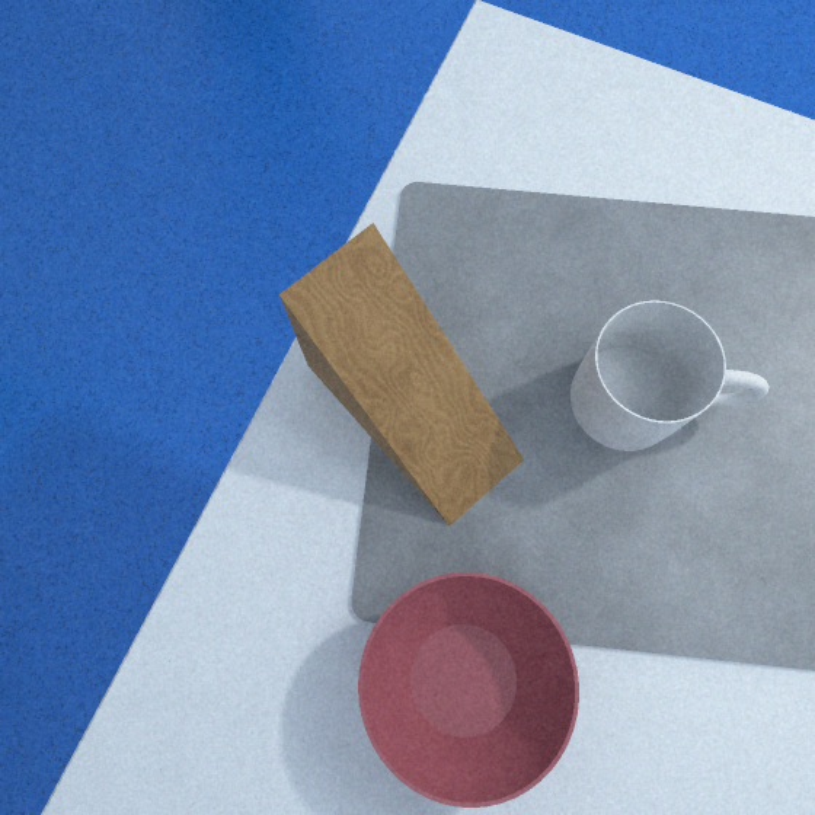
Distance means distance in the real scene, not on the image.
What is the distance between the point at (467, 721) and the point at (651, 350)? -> approx. 11.6 inches
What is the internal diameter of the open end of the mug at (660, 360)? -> approx. 3.2 inches
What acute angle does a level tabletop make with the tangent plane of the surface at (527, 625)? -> approx. 54°
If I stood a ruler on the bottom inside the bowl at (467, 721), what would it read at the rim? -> approx. 1.7 inches
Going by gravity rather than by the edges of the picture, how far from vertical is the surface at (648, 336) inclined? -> approx. 1°
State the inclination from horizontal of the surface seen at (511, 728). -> approx. 45°
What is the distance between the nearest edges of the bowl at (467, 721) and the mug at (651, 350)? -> approx. 5.0 inches
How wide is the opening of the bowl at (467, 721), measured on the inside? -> approx. 5.1 inches
